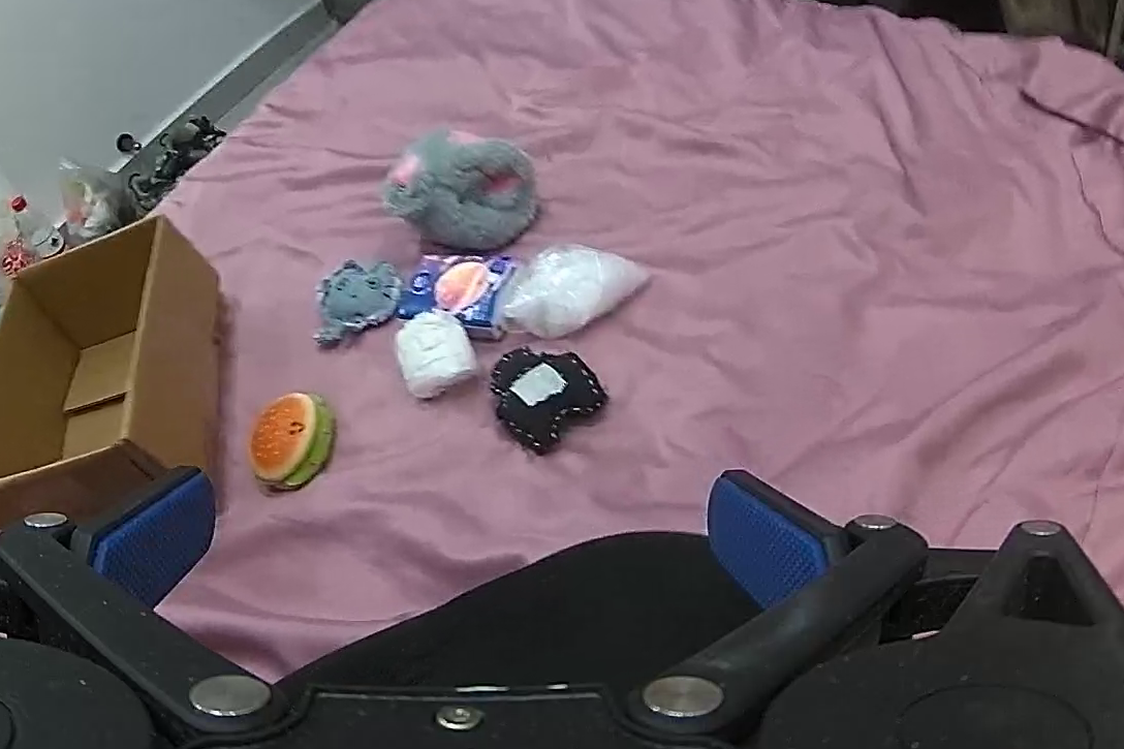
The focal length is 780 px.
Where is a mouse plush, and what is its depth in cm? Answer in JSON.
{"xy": [468, 196], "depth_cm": 49.9}
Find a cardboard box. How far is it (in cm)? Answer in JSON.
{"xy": [101, 373], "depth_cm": 55.4}
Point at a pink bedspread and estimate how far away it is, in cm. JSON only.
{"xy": [928, 299], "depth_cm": 38.3}
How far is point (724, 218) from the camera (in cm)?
46.9
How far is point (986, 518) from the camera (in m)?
0.288
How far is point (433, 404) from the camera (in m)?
0.440
